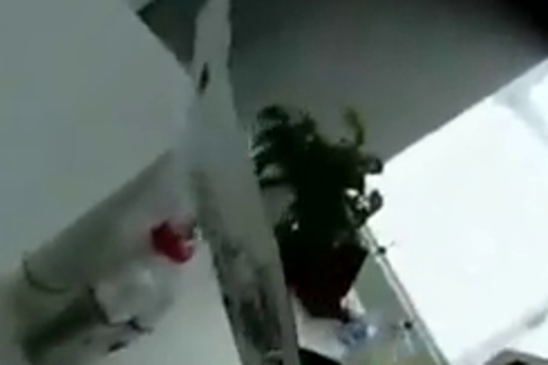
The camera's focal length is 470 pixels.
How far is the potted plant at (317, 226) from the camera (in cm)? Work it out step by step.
Real size ~ 47.0 cm
Opposite edges: (317, 122), (317, 314)
Apparent size = 314 - 122 = 192 px
Distance from the camera = focal length * real size / apparent size = 470 * 47.0 / 192 = 115.1 cm
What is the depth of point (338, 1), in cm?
323.5
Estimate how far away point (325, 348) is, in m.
1.05
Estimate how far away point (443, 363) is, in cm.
219.9
